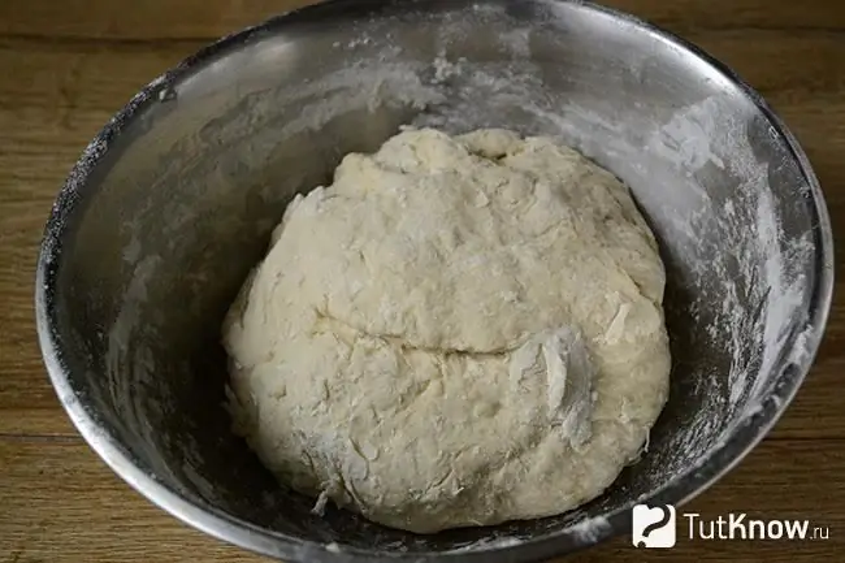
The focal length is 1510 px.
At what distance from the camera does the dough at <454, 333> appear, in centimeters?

About 53.6 centimetres.

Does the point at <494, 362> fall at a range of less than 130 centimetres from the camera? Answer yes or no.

Yes.

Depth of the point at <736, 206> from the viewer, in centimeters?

About 56.5 centimetres.

